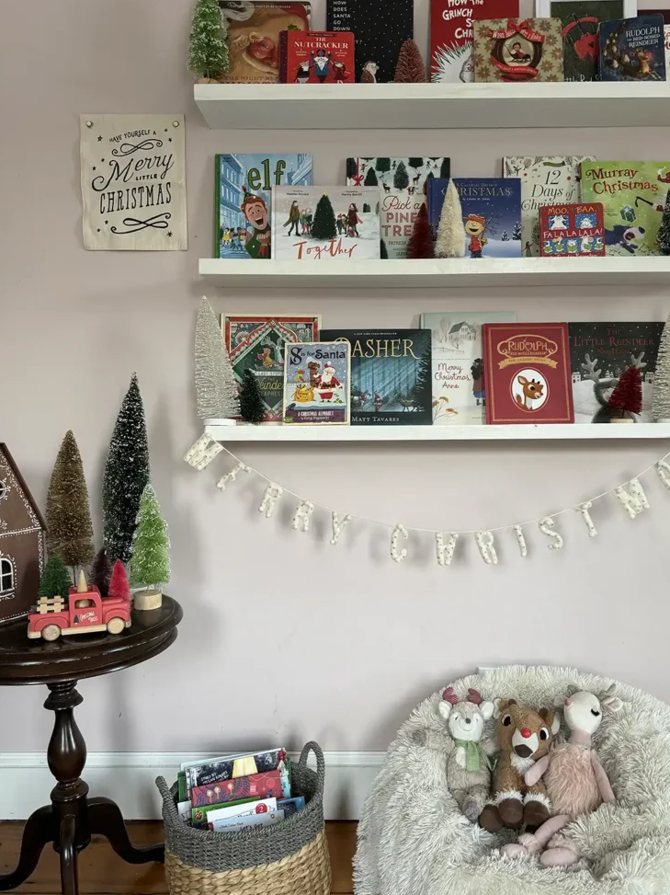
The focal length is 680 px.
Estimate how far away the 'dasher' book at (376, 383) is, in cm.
167.9
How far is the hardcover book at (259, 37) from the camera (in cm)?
164.0
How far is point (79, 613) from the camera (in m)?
1.33
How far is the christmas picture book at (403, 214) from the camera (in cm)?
169.3
